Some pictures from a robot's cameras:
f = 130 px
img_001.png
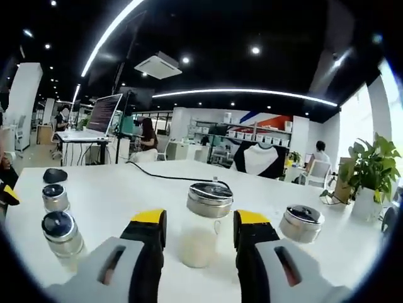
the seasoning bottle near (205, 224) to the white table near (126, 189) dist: 0.32m
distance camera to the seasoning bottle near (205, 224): 0.13m
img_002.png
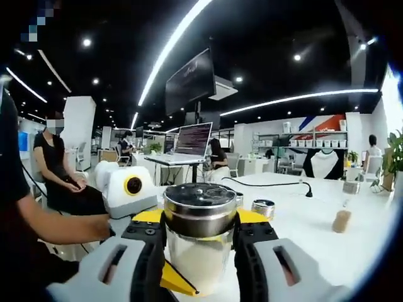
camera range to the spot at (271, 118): 5.02m
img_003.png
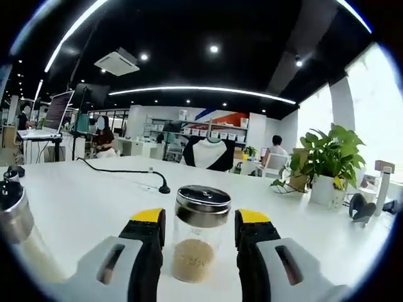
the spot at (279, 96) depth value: 3.30m
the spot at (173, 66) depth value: 3.01m
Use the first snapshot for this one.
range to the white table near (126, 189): 0.35m
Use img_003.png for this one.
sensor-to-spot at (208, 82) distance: 3.77m
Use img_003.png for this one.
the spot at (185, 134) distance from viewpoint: 5.19m
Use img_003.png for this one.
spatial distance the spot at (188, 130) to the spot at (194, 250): 5.17m
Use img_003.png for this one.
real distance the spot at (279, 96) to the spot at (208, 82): 2.25m
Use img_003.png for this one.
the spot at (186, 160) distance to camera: 1.15m
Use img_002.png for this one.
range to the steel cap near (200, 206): 0.08m
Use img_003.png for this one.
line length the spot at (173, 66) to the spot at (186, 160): 3.07m
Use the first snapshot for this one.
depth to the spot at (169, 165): 0.79m
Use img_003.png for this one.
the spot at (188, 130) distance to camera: 5.18m
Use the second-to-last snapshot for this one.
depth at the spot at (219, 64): 2.59m
